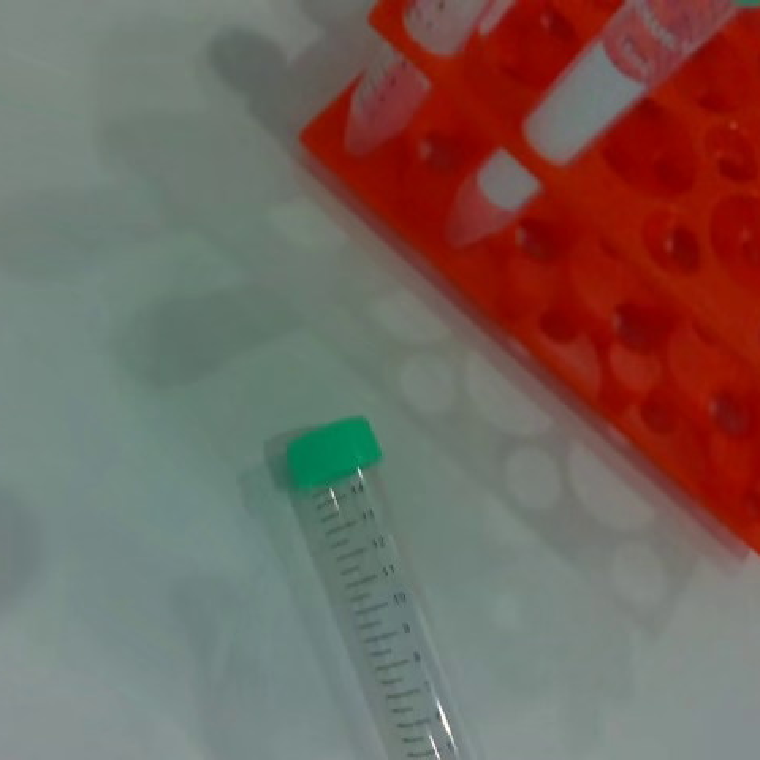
The camera sees the green cap near (330, 452) at a depth of 21.5 cm.
The width of the green cap near (330, 452) is 1.2 cm.
The span of the green cap near (330, 452) along its longest direction is 2.0 cm.
